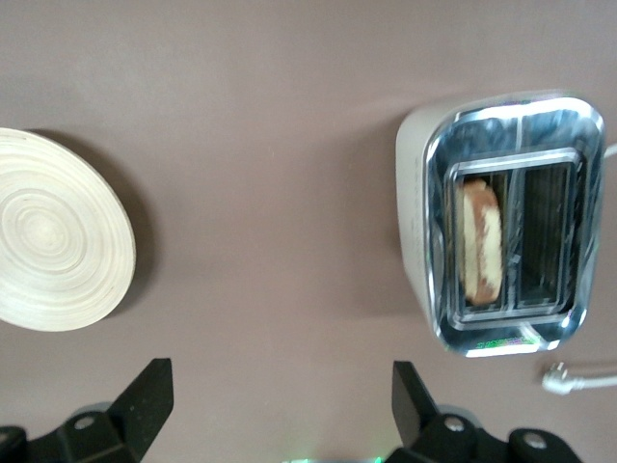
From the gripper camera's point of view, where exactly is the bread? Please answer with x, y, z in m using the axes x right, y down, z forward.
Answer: (0.147, -0.006, 0.325)
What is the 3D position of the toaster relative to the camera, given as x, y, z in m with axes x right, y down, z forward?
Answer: (0.186, -0.072, 0.311)
